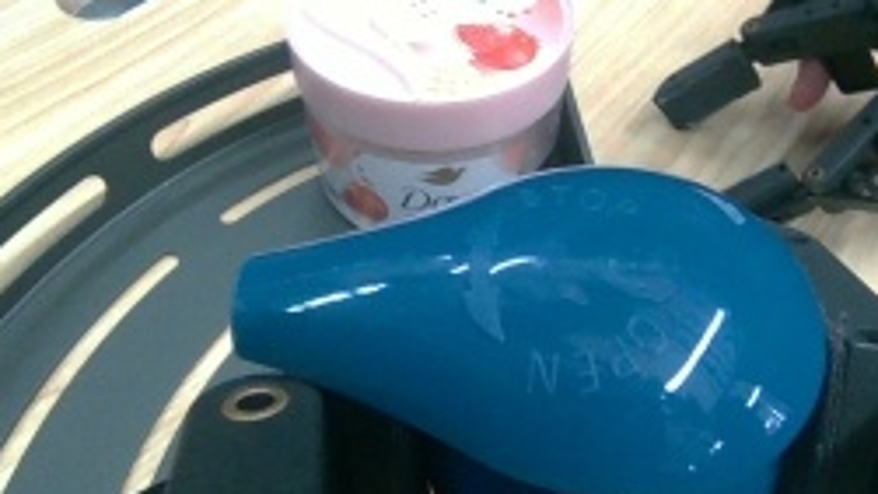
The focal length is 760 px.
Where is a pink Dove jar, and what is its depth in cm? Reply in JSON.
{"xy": [428, 15], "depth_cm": 24.9}
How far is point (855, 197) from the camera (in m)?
0.246
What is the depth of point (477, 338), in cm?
7.0
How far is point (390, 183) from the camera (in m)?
0.252
